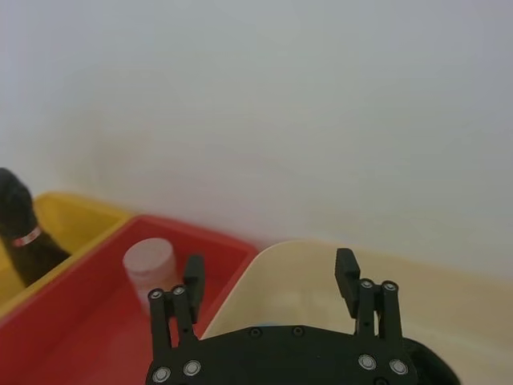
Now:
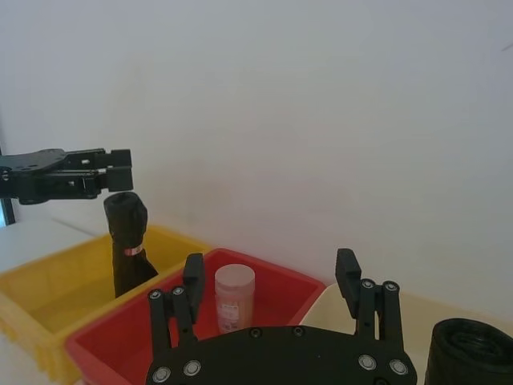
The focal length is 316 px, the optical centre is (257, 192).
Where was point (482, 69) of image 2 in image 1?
out of view
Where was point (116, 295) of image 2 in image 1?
[23, 288]
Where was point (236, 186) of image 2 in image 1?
[142, 142]
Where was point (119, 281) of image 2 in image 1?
[18, 274]
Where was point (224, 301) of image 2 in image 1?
[138, 287]
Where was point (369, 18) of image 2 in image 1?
out of view
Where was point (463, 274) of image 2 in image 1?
[407, 226]
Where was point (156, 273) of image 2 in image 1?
[68, 255]
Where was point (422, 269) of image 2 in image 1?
[362, 223]
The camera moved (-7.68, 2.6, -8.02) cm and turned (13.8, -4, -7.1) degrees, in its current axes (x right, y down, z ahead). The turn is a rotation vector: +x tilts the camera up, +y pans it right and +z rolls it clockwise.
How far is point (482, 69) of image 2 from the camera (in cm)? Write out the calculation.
Same point in image 1: out of view, so can't triangulate
Depth by eye ≈ 28.5 cm
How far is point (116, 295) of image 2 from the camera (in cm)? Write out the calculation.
Same point in image 1: (23, 288)
Lens distortion: small
Without the rotation = (23, 288) rotated by (-13.8, 4, 7.1) degrees = (20, 340)
Shift in x = 20 - 116 = -96 px
Pixels from centre = 20 - 257 = -237 px
Depth = (focal length × move right - pixels from centre × move ahead) / shift = (316 × (-7.68) - (-237) × (-8.02)) / (-96) = (-2426.88 - 1900.74) / (-96) = -4327.62 / (-96) = 45.1 cm
